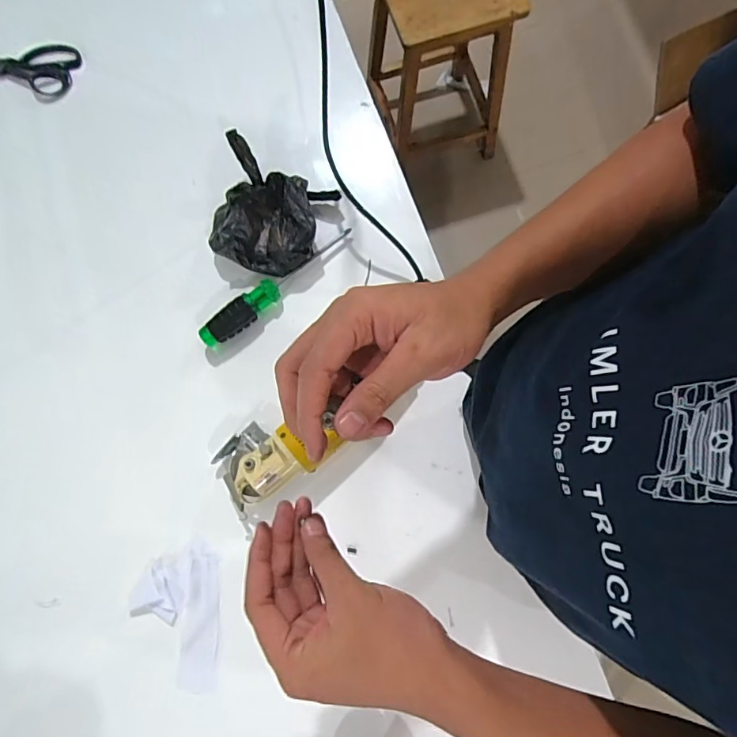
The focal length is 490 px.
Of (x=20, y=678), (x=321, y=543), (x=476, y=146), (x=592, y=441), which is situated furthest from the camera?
(x=476, y=146)

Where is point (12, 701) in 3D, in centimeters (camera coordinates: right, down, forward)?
(-38.2, 35.7, 52.5)

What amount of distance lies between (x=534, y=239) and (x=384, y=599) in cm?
25.7

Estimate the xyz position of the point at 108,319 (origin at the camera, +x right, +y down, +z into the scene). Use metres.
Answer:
(-0.331, -0.062, 0.626)

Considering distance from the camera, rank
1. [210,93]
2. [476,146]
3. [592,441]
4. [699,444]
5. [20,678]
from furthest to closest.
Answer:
1. [476,146]
2. [210,93]
3. [20,678]
4. [592,441]
5. [699,444]

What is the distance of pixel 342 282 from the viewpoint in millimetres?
615

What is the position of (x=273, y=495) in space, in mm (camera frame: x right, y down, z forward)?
(-105, 140, 540)

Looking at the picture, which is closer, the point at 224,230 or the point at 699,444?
the point at 699,444

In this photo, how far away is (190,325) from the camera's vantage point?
60.8 cm

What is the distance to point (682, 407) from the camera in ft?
0.785

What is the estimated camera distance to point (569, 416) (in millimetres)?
300

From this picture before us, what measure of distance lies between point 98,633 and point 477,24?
1.286 m

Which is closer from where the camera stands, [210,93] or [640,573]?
[640,573]

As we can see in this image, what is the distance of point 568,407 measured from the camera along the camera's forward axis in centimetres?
30.1

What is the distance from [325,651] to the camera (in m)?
0.292

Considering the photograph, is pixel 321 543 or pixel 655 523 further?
pixel 321 543

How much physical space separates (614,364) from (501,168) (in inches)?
56.91

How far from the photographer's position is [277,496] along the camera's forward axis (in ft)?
1.782

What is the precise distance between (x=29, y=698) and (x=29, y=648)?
4.9 cm

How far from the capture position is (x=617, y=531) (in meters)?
0.253

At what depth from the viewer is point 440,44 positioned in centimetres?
113.0

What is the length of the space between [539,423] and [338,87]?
54.6 centimetres

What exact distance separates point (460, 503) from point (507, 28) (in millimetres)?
1083
